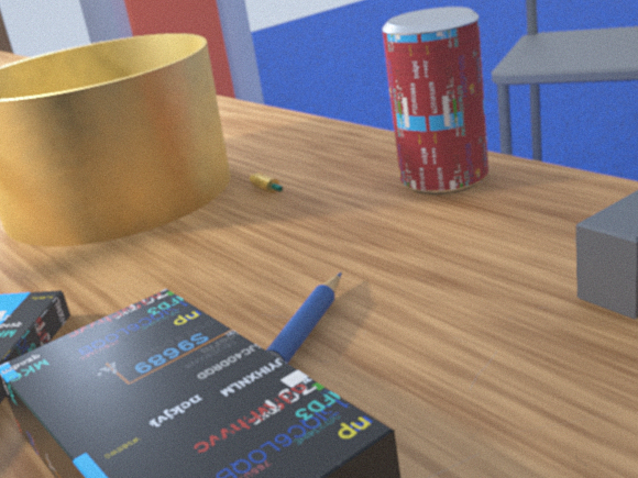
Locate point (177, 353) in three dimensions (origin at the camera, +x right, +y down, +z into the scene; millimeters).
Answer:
(-63, 51, 348)

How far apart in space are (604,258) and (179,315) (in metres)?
0.210

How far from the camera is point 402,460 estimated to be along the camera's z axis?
1.054 ft

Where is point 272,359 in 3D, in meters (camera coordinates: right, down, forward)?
(-0.020, 0.051, 0.332)

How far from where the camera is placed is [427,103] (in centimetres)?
53.2

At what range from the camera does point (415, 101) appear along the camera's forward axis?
53.5 cm

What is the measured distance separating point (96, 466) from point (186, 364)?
0.065 metres

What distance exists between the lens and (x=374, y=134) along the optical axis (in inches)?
28.08

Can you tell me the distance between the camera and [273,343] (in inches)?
15.49

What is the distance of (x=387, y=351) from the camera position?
1.294 feet

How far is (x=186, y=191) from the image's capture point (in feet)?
1.960

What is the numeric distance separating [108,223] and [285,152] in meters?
0.194

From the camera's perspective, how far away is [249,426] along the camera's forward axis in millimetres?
293
